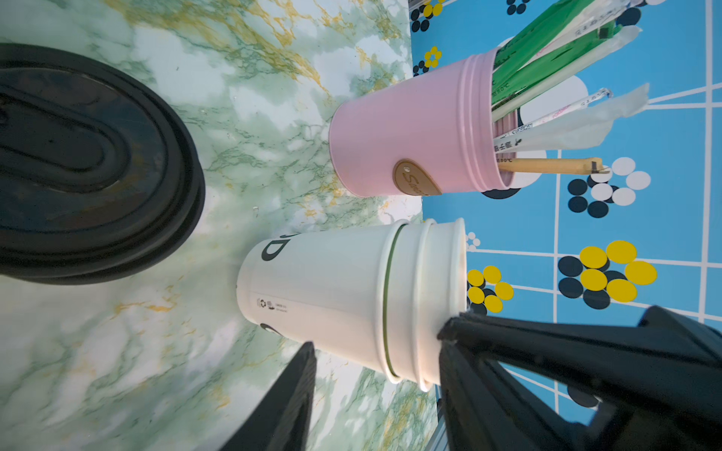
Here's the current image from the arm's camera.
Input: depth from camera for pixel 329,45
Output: 26.0 centimeters
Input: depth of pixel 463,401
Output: 7.0 centimeters
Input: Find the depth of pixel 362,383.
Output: 29.3 centimeters
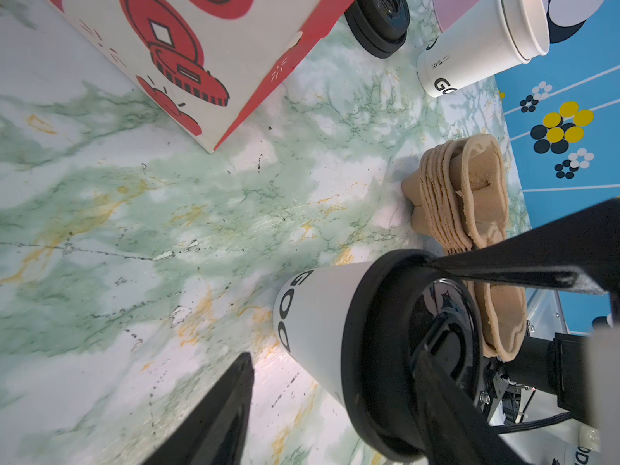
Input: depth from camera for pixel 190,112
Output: 15.2 centimeters
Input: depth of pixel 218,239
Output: 18.8 centimeters
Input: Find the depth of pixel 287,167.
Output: 21.9 centimeters
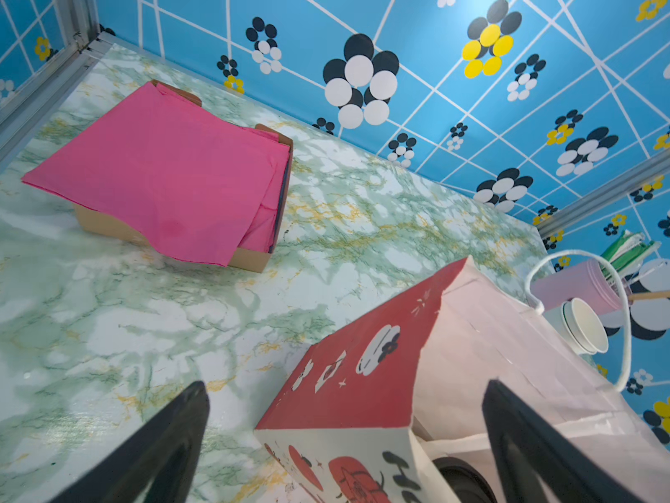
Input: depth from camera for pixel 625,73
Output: 50.5 centimeters
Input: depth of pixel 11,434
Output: 25.0 centimeters
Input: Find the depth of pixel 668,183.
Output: 64.4 centimeters
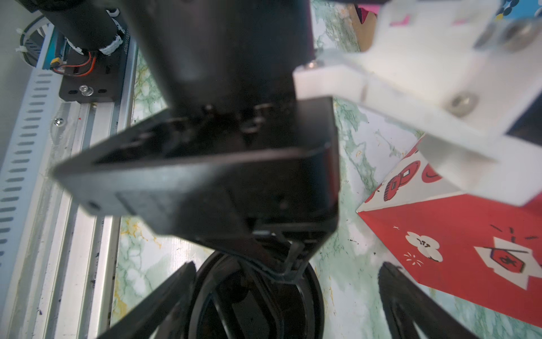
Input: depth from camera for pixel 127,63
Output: 28.8 centimeters
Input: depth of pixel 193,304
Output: 10.9 centimeters
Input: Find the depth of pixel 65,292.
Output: 19.9 centimeters
